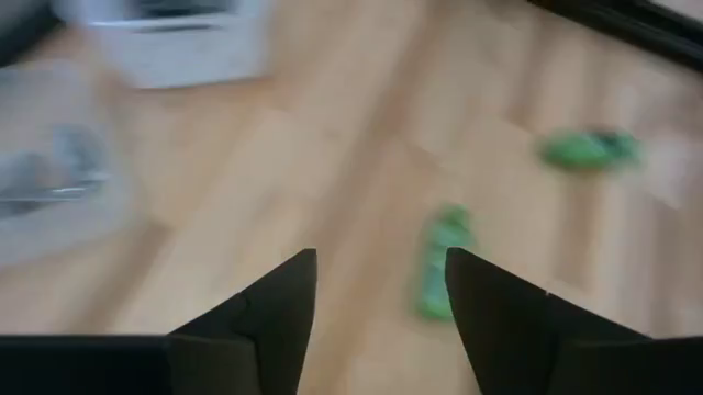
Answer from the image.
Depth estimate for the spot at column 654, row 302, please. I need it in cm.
32.9 cm
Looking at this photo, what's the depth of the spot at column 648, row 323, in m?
0.321 m
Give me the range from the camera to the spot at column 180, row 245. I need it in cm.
29.4 cm
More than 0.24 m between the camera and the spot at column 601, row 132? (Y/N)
Y
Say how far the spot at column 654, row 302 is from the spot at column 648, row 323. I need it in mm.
23 mm
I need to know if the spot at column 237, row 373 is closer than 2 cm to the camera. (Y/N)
N
